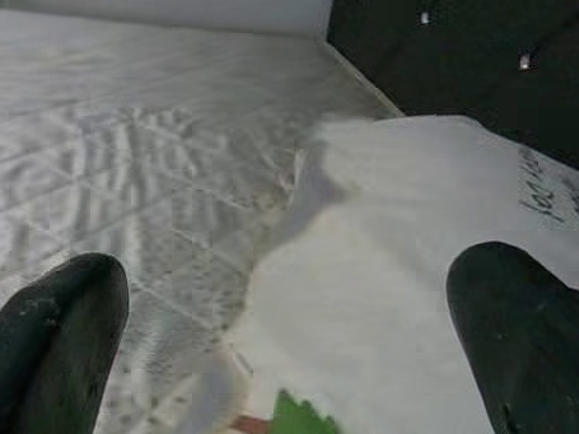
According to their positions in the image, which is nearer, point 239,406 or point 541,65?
point 239,406

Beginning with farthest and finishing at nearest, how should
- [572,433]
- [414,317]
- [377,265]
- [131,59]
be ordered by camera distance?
[131,59] > [377,265] > [414,317] > [572,433]

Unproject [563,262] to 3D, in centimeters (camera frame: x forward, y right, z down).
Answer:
(33.2, 17.0, 2.9)

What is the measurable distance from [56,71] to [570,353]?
95.5 cm

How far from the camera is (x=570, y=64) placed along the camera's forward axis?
651 millimetres

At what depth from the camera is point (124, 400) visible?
1.224 ft

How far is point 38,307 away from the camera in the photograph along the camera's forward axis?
2.70 inches

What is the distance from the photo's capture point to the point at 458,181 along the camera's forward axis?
1.314ft

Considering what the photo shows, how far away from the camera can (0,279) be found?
0.449m

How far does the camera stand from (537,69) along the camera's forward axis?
2.282ft

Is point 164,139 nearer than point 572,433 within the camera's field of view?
No

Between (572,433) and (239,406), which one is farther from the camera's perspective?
(239,406)

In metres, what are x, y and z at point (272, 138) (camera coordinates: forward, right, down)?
(0.805, -0.027, -0.120)

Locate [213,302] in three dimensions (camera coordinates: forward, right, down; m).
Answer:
(0.482, -0.072, 0.081)

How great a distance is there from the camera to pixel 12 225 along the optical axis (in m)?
0.516

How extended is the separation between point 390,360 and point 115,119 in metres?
0.633

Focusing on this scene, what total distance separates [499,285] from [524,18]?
737 millimetres

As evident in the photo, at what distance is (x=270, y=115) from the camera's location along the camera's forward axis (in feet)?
2.881

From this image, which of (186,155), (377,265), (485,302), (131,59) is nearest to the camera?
(485,302)

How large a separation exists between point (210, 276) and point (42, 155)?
0.983 feet

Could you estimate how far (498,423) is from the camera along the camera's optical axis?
8.6cm

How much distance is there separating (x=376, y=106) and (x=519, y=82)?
0.306 m

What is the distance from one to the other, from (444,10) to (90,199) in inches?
25.26
